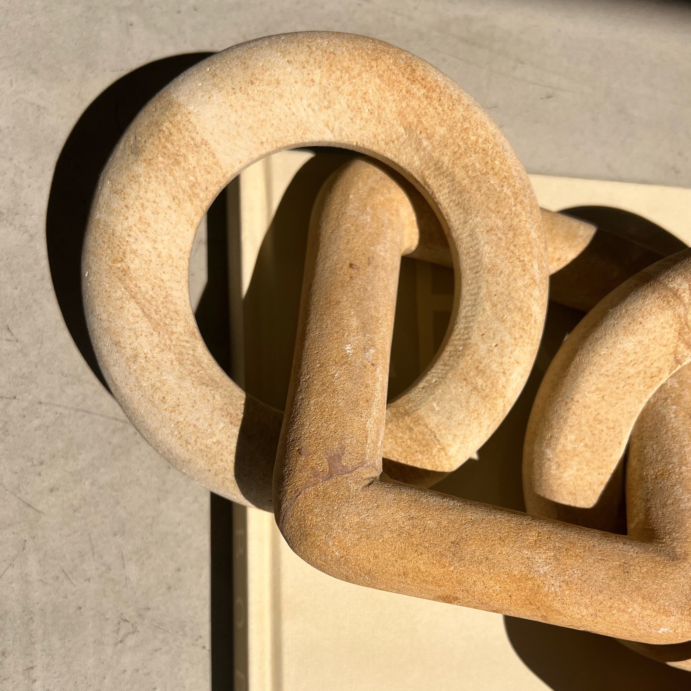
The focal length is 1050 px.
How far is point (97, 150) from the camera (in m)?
0.276
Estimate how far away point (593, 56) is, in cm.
31.8
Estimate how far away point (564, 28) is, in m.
0.318
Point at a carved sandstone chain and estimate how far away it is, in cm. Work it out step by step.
Location: (248, 132)
Opposite edges: (86, 287), (535, 204)
Apparent size = √((535 - 86)² + (287 - 204)²) = 457 px
Actual size ≈ 10.5 cm
Depth = focal length · actual size / apparent size = 1050 · 10.5 / 457 = 24.1 cm
